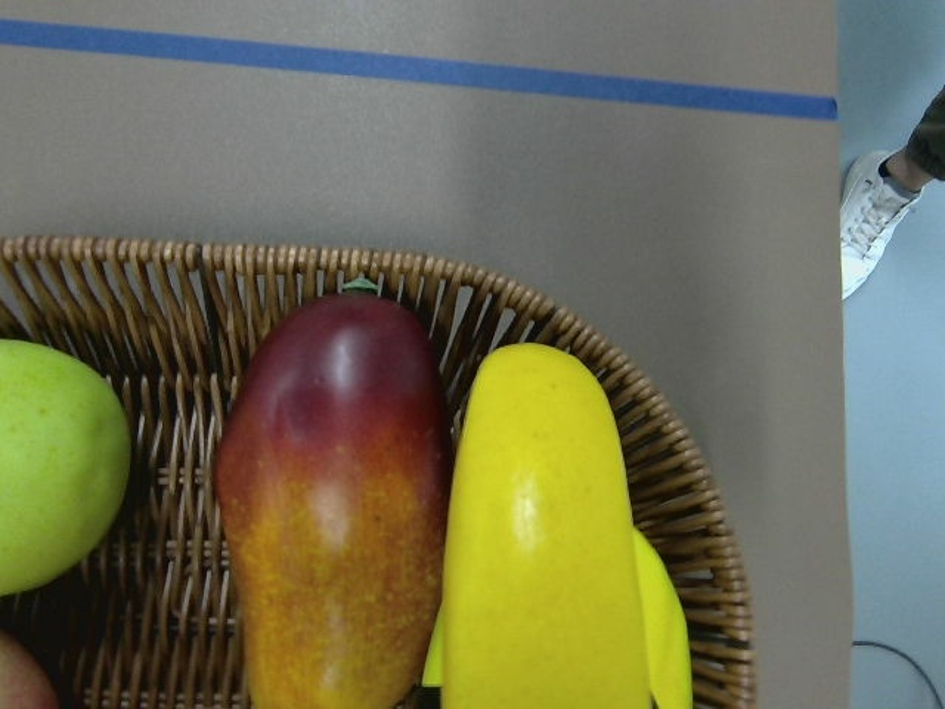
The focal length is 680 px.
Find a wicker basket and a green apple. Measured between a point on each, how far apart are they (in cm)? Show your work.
Wicker basket: pixel (136, 628), depth ~ 21.9 cm
Green apple: pixel (64, 424), depth ~ 17.7 cm
Difference in the image plane ~ 7.1 cm
Depth difference = 21.9 - 17.7 = 4.2 cm
Total distance = sqrt(difference in the image plane**2 + depth difference**2) = sqrt(7.1**2 + 4.2**2) = 8.2 cm
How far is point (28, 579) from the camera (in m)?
0.178
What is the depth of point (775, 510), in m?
0.246
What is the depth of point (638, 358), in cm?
24.9
